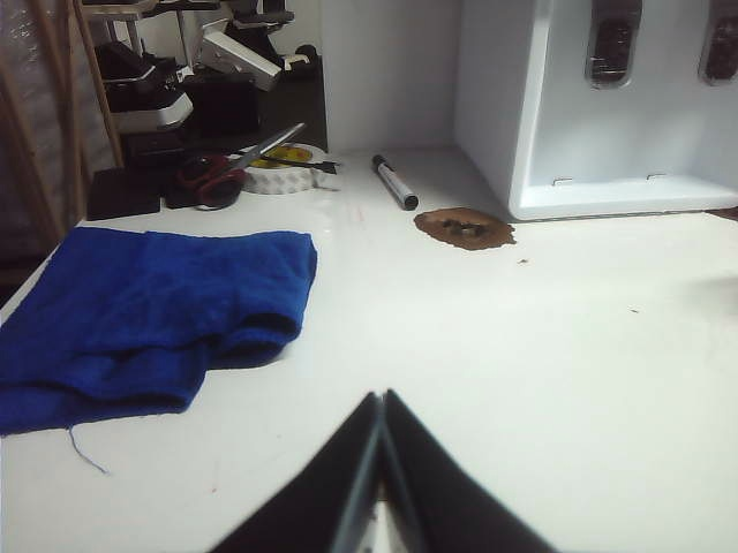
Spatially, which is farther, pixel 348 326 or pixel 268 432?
pixel 348 326

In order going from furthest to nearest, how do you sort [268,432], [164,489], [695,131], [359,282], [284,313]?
[695,131], [359,282], [284,313], [268,432], [164,489]

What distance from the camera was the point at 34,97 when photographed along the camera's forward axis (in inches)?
60.27

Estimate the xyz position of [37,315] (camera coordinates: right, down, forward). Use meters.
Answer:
(-0.249, 0.027, 0.383)

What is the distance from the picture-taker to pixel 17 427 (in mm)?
321

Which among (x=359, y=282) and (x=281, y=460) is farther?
(x=359, y=282)

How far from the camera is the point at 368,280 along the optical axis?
44.9cm

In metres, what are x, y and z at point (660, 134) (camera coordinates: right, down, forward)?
(0.289, -0.148, 0.541)

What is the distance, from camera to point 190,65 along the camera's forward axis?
12.606 feet

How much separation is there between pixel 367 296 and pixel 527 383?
0.148 metres

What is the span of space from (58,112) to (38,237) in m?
0.405

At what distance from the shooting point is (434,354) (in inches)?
14.40

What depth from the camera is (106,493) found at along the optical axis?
0.929 feet

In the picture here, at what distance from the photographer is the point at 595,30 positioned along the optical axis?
0.455 metres

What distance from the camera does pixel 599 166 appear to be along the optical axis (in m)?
0.558

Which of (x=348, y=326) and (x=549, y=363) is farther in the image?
(x=348, y=326)

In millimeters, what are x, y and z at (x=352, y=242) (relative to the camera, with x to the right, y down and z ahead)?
(-26, -35, 509)

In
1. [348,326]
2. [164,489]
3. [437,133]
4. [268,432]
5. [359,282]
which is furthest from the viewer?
[437,133]

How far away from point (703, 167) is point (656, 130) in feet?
0.231

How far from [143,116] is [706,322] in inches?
97.03

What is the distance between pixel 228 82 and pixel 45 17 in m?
1.665

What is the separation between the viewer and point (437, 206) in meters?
0.578

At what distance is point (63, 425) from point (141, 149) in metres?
0.372
